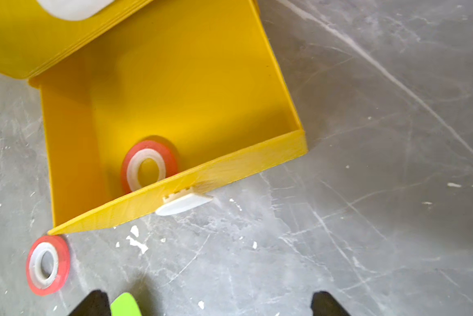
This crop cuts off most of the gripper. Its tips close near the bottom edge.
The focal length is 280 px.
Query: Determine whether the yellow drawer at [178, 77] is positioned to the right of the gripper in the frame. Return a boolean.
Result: false
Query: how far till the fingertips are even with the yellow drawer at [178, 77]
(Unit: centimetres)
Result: I'd say 19.0 centimetres.
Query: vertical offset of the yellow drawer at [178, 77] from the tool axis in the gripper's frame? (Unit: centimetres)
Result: It's 2.8 centimetres up in the gripper's frame.
